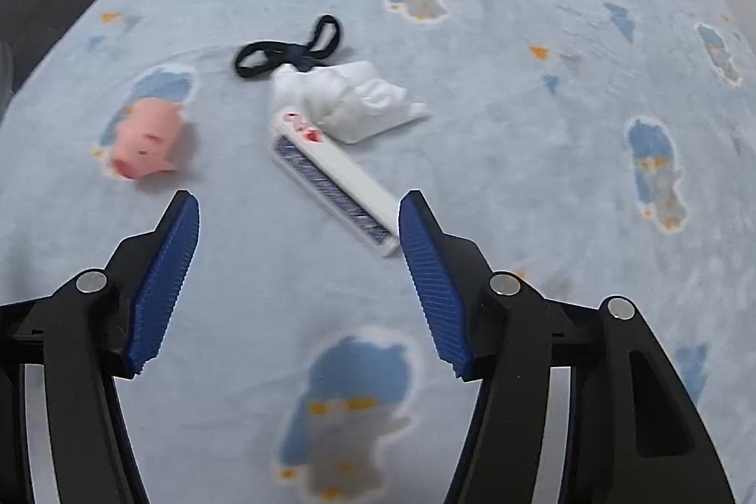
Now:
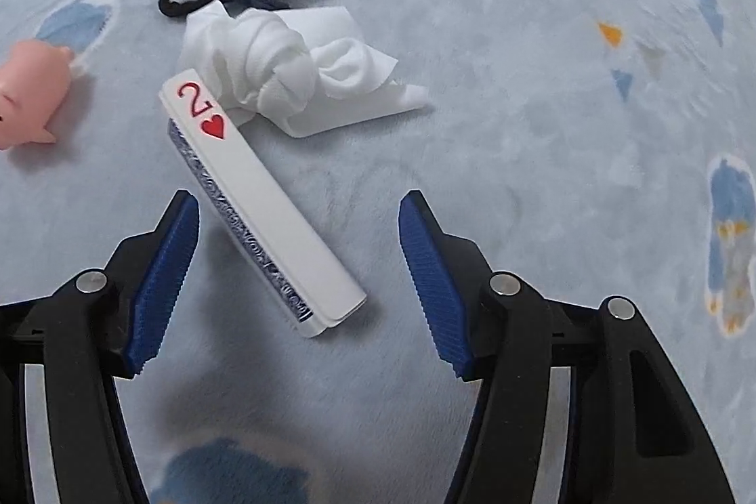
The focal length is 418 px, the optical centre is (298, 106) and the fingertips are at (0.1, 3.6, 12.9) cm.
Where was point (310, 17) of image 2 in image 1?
[349, 69]
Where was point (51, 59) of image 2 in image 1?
[169, 110]
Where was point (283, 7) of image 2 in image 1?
[327, 64]
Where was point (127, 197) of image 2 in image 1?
[245, 199]
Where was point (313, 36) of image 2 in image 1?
[354, 79]
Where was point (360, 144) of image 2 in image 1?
[389, 142]
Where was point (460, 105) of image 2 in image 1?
[446, 111]
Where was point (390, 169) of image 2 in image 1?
[412, 154]
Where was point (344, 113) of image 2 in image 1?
[378, 124]
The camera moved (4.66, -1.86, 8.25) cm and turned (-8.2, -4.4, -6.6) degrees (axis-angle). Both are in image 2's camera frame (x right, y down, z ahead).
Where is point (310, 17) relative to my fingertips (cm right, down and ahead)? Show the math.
Match in image 1: (349, 69)
Lens distortion: small
With the camera's turn undone = (349, 69) rotated by (8.2, 4.4, 6.6) degrees = (391, 15)
Shift in x = 391 - 310 = 81 px
Pixels from centre = 391 - 298 = 93 px
Depth = (focal length * move right - pixels from centre * move ahead) / shift = (418 * 4.66 - 93 * 8.25) / 81 = (1947.88 - 767.25) / 81 = 1180.63 / 81 = 14.6 cm
Right of the camera = (x - centre x) * depth / focal length = (310 - 298) * 14.6 / 418 = 0.4 cm
Down from the camera = (y - centre y) * depth / focal length = (17 - 106) * 14.6 / 418 = -3.1 cm
Offset = (right, down, depth) - fingertips = (0.4, -3.1, 14.6) - (0.1, 3.6, 12.9) = (0.3, -6.7, 1.7) cm
Would the fingertips close on that exact spot? no
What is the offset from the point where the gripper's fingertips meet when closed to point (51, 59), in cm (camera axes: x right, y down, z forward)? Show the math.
Match in image 1: (169, 110)
Lens distortion: too large to triangulate
Depth: about 14.3 cm
Right of the camera: about -9.8 cm
Down from the camera: about -1.8 cm
Offset = (right, down, depth) - fingertips = (-9.8, -1.8, 14.3) - (0.1, 3.6, 12.9) = (-9.9, -5.4, 1.4) cm
Would the fingertips close on that exact spot? no
